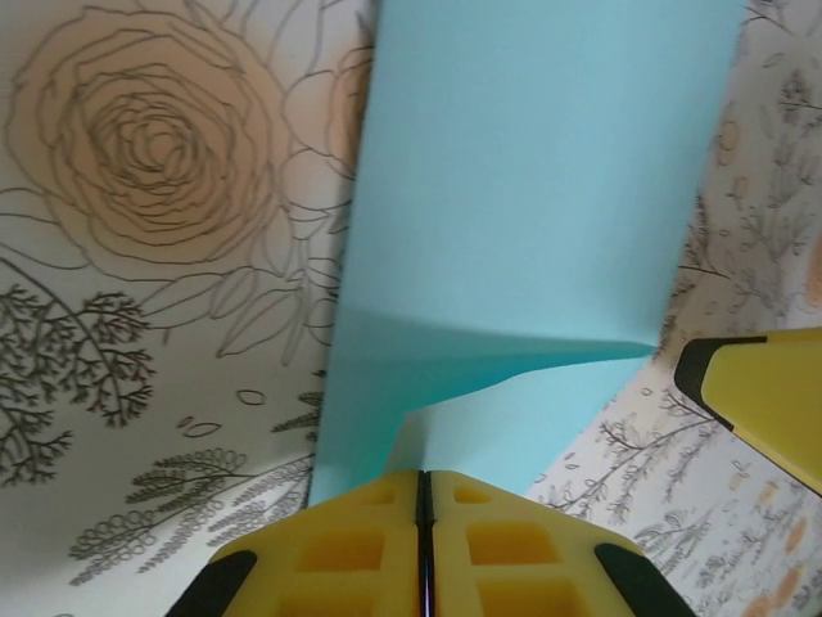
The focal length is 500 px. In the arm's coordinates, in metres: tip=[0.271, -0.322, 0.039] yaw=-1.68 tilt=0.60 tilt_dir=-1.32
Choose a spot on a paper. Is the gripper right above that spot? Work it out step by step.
Paper: at (514, 206)
Going straight down, the gripper lands at: (371, 443)
Error right in the image ≈ 0.039 m
Error up in the image ≈ 0.051 m
Image right, in the arm's axes = (cos(yaw), sin(yaw)) = (cos(-1.68), sin(-1.68)) = (-0.109, -0.994)
Image up, in the arm's axes = (-sin(yaw), cos(yaw)) = (0.994, -0.109)
Move = error right × image right + error up × image up = 0.039 × (-0.109, -0.994) + 0.051 × (0.994, -0.109) = (0.046, -0.044) m
Target = tip + move = (0.271, -0.322) + (0.046, -0.044) = (0.317, -0.366) m
Length of the move = √(0.046² + (-0.044)²) = 0.064 m
Lined up (within 0.02 m)? 0.064 ≥ 0.02, so no
